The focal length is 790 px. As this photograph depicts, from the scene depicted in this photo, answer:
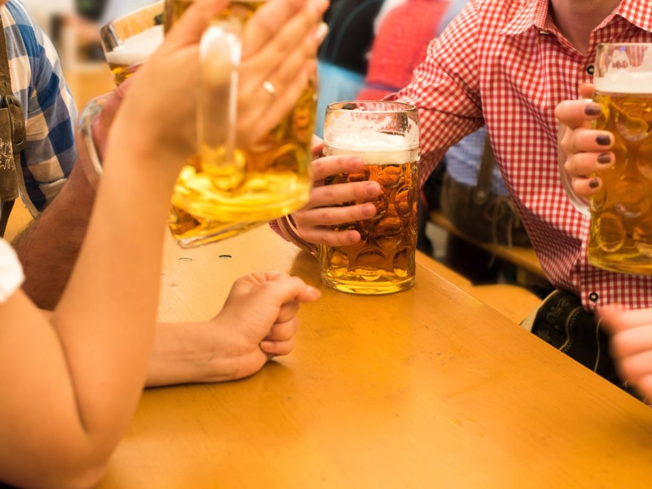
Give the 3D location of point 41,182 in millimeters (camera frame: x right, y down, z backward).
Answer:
(-522, -114, -1445)

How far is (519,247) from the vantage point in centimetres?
256

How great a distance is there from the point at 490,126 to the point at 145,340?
106 cm

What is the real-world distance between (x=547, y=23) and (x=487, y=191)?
1.20 meters

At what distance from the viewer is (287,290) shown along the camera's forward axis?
926mm

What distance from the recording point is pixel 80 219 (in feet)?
3.32

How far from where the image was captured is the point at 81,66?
496 centimetres

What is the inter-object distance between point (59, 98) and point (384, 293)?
744 mm

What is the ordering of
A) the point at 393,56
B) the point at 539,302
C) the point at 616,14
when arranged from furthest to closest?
1. the point at 393,56
2. the point at 539,302
3. the point at 616,14

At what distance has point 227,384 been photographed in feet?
2.86

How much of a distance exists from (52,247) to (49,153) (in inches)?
18.4

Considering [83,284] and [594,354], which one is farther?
[594,354]

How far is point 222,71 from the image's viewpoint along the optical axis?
55 centimetres

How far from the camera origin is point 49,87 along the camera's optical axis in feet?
4.70

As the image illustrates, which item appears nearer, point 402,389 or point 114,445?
point 114,445

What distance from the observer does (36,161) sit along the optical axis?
143cm

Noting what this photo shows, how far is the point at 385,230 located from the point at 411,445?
43cm

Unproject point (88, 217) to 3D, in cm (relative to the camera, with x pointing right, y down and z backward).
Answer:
(-30, -3, -101)

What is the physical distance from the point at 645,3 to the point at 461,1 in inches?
65.4

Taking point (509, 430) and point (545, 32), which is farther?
point (545, 32)

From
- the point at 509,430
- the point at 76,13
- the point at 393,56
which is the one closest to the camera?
the point at 509,430

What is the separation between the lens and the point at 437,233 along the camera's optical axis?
3.38 metres

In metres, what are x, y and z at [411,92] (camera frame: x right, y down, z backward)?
(0.17, -0.31, -1.60)
